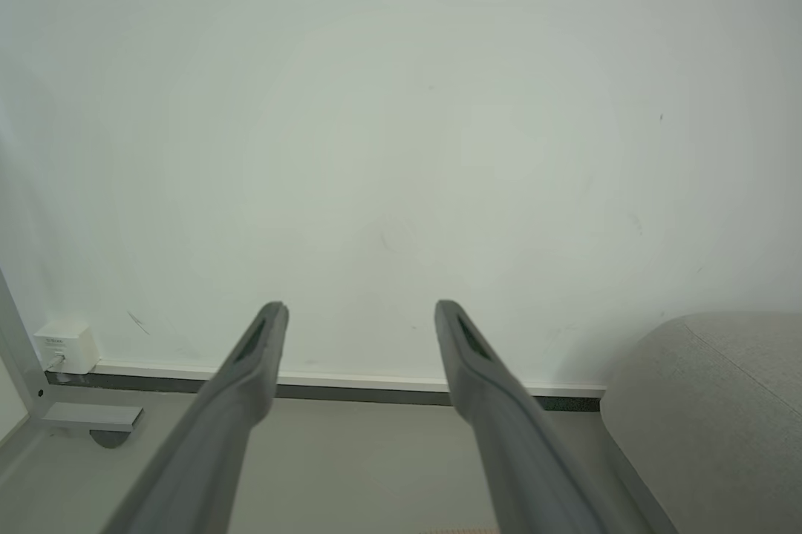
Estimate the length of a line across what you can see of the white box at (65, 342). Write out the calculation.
Real size: about 10.9 cm
Opposite edges: (59, 320), (74, 373)
Apparent size = sqrt((74 - 59)^2 + (373 - 320)^2) = 55 px
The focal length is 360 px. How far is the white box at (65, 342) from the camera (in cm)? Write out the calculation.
Depth = focal length * real size / apparent size = 360 * 10.9 / 55 = 71.3 cm
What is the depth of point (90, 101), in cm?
53.7
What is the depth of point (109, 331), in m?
0.721
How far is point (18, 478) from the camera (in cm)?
58.4
